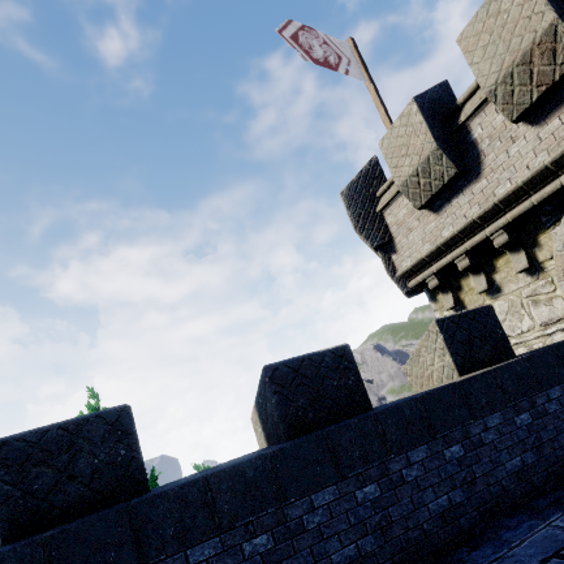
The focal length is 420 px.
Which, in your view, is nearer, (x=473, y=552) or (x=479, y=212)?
(x=473, y=552)

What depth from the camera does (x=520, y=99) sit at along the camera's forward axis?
675cm

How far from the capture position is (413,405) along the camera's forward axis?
16.6 ft

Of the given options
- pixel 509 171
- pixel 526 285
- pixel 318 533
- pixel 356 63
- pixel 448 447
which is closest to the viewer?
pixel 318 533

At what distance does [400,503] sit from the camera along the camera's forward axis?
449cm

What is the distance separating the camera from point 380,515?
437 centimetres

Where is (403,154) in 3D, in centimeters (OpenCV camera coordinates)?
(257, -265, 897)

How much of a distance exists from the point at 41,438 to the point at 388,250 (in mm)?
8574

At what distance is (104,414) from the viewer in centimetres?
450

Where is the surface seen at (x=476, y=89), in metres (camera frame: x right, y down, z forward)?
(3.57, -3.49, 7.86)

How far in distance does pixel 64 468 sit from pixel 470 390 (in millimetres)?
4946

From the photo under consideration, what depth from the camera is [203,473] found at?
4.42 m

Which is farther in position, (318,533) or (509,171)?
(509,171)

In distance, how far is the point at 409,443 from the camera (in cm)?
483

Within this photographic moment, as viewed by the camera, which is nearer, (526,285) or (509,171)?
(509,171)

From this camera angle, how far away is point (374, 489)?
176 inches

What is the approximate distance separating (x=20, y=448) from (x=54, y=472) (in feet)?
1.34

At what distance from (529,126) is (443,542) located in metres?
6.45

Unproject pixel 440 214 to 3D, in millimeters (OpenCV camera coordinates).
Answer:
(3394, -1399, 8935)

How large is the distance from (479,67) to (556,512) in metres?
6.67

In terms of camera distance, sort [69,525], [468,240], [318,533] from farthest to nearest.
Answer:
1. [468,240]
2. [318,533]
3. [69,525]

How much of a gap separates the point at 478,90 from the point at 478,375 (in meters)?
5.36

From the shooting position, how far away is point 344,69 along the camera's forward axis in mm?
11384
